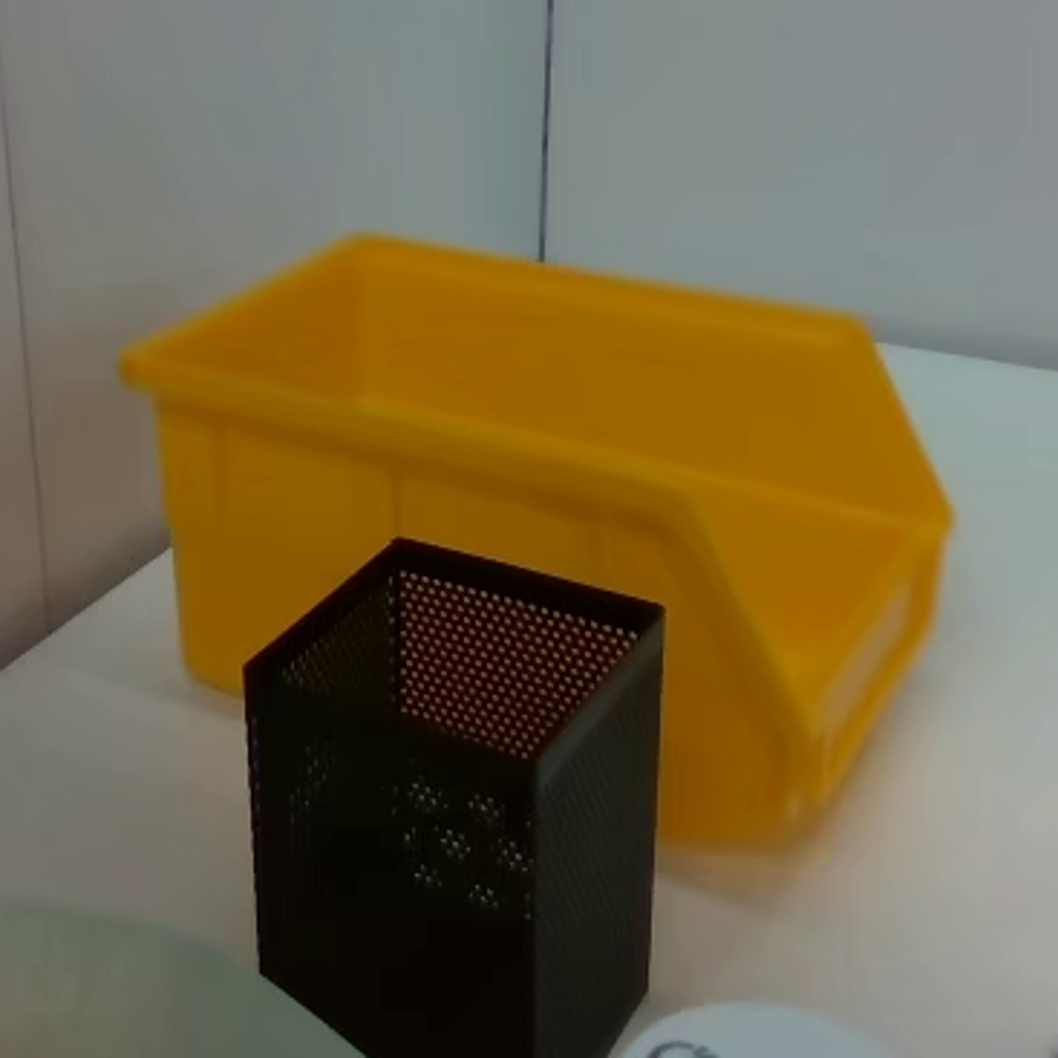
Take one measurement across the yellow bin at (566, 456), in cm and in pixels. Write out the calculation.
Real size ≈ 24.0 cm
Opposite edges: (162, 483), (936, 612)
Size in the image = sqrt((936 - 162)^2 + (612 - 483)^2) = 785 px
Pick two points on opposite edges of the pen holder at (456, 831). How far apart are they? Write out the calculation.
Real size ≈ 9.5 cm
Opposite edges: (252, 798), (655, 798)
Size in the image = 655 - 252 = 403 px
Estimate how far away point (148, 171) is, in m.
0.629
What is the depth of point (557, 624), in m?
0.418
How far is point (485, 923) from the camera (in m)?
0.369
